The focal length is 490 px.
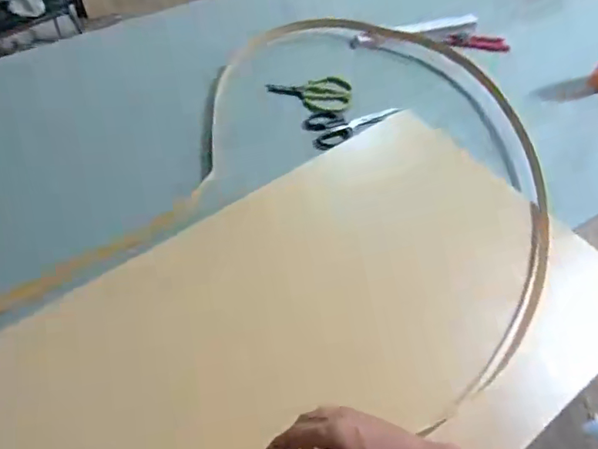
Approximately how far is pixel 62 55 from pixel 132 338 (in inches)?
47.62

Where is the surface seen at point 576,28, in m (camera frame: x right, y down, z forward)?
(0.725, -0.513, 1.334)

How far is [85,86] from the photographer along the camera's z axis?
1.497 metres

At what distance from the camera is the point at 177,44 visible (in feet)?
5.384

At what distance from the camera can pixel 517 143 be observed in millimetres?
917

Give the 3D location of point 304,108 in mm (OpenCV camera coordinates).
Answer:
(9, -222, 946)

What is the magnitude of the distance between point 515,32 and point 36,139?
1404mm

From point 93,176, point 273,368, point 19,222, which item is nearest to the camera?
point 273,368

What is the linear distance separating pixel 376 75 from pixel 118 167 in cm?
92.9

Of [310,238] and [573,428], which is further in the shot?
[573,428]

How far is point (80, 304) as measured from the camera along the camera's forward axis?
0.556 metres

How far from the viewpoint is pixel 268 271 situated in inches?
27.22

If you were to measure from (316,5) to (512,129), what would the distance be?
98.9 cm

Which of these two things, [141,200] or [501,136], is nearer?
[501,136]

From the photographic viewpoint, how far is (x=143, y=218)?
1667mm

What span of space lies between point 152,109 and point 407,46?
3.149ft

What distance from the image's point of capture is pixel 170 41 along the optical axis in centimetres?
162.8

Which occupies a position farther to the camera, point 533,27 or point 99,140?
point 99,140

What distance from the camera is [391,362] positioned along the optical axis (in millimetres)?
657

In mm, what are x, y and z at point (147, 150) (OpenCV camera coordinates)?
(-526, -255, 1679)

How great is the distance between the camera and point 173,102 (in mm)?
1685

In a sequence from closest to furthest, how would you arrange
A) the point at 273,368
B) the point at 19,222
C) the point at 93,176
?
the point at 273,368, the point at 19,222, the point at 93,176

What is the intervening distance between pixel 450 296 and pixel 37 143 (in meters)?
1.267
